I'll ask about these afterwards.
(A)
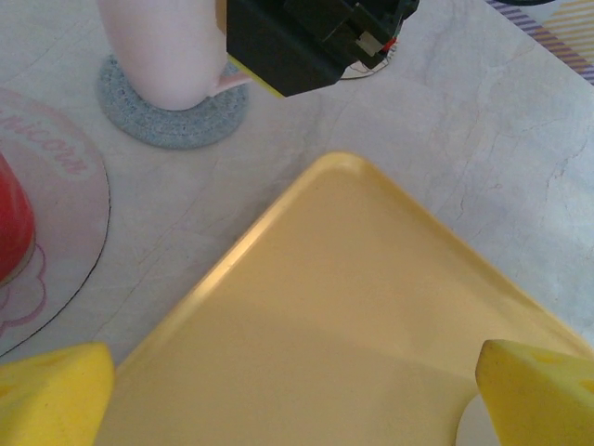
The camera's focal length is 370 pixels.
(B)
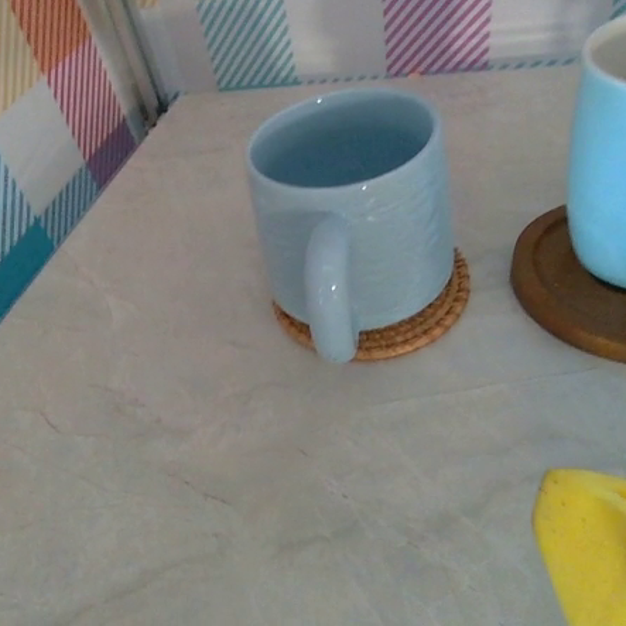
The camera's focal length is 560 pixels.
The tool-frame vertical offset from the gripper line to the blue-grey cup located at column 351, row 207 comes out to 0.4 centimeters up.
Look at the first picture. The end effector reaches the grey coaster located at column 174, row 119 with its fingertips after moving 8.1 centimeters left, 2.7 centimeters up and 19.0 centimeters forward.
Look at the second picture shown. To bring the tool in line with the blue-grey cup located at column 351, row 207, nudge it right.
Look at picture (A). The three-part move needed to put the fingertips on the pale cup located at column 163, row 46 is 6.8 centimeters left, 7.3 centimeters up and 14.5 centimeters forward.
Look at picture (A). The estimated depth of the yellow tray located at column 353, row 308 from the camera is 23.6 centimeters.
